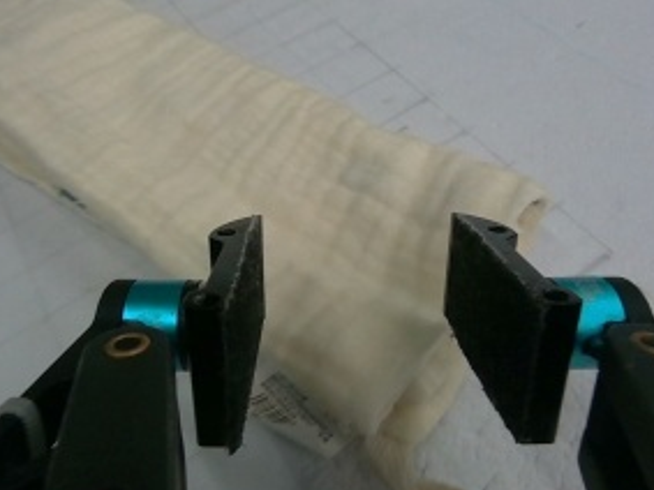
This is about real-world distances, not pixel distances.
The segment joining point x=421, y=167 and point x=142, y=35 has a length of 12.7 cm.
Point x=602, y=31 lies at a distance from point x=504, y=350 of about 17.0 cm.
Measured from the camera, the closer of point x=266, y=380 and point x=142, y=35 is point x=266, y=380.
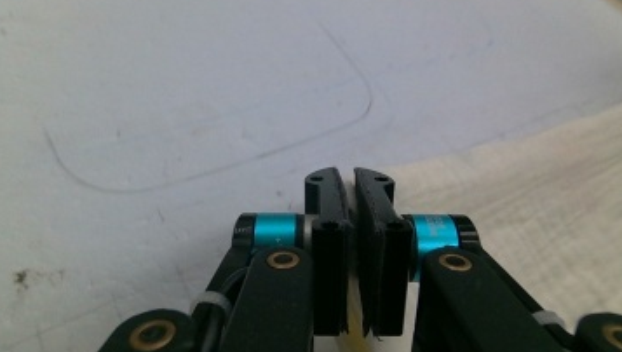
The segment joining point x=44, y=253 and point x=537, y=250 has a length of 19.1 cm.
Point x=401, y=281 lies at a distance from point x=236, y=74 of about 13.4 cm.
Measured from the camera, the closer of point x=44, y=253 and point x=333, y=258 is point x=333, y=258.
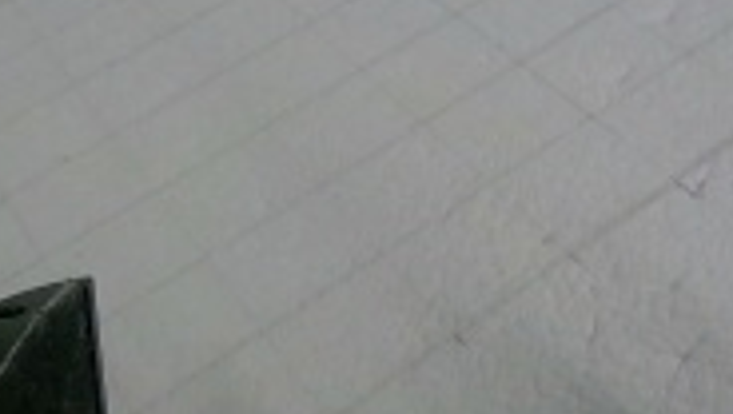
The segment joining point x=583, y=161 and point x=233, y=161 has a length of 6.4 cm.
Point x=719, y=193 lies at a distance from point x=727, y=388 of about 3.7 cm.
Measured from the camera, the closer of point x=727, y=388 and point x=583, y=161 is point x=727, y=388.
